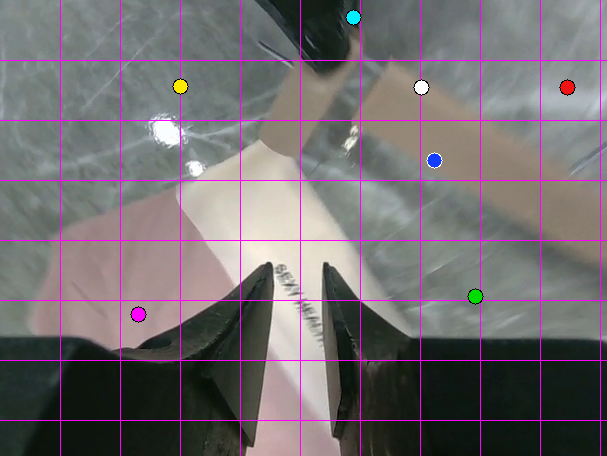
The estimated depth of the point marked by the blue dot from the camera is 6.5 in.
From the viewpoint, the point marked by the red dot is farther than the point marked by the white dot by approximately 2.9 in.
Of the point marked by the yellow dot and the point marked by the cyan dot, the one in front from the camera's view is the point marked by the cyan dot.
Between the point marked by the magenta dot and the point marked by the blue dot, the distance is 8.2 in.
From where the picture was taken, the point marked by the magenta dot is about 10.1 in away.
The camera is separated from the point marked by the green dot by 9.3 in.
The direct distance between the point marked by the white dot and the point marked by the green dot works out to 5.7 in.
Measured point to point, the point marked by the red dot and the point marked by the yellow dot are 9.4 in apart.
